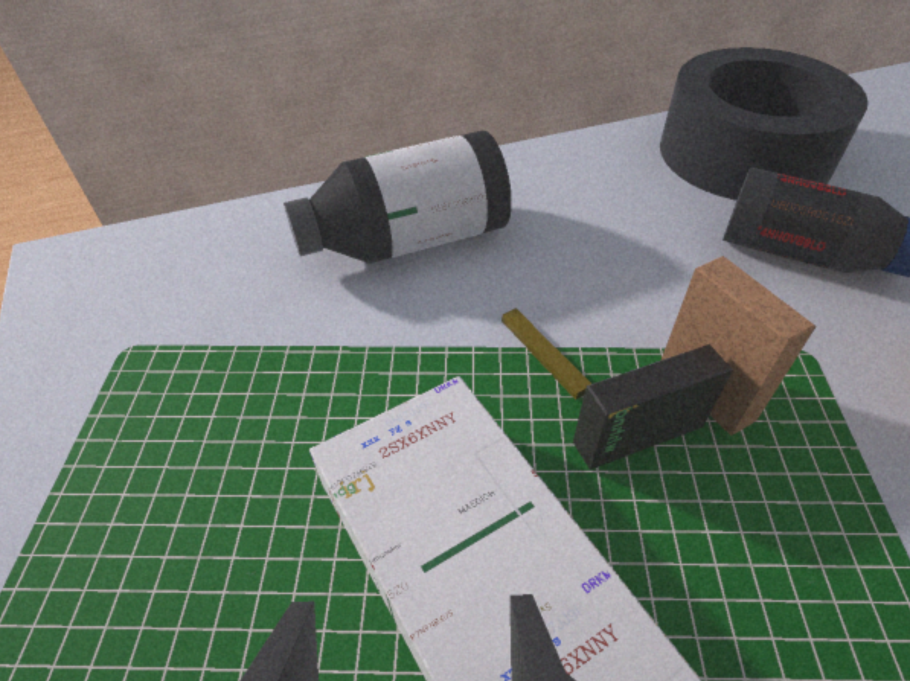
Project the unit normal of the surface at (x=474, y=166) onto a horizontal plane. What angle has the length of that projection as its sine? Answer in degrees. 35 deg
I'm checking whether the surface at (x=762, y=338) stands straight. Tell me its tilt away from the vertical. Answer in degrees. 0 deg
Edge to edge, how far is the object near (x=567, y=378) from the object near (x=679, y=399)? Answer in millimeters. 21 mm
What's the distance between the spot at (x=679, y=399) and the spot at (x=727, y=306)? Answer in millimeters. 43 mm
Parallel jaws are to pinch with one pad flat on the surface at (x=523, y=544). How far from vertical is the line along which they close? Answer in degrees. 0 deg
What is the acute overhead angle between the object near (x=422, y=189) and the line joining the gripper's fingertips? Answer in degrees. 20 deg
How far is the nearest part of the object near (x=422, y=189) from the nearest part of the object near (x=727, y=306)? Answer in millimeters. 118 mm
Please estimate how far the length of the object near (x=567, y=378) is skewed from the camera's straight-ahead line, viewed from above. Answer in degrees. 31 deg
